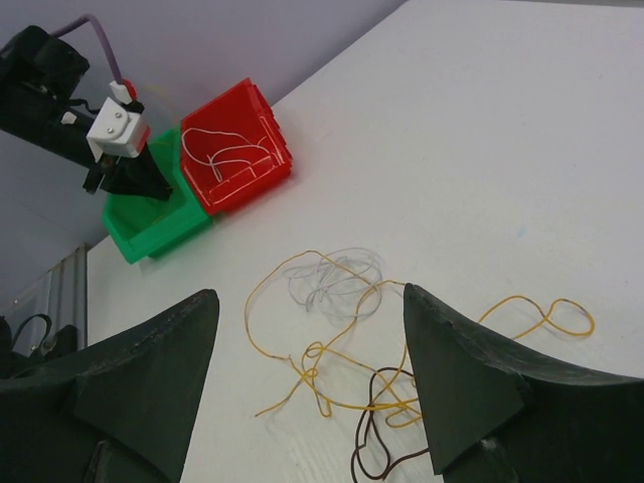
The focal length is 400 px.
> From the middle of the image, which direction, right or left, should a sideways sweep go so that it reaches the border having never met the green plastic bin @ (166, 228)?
right
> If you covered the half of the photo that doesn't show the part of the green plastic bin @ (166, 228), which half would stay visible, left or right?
left
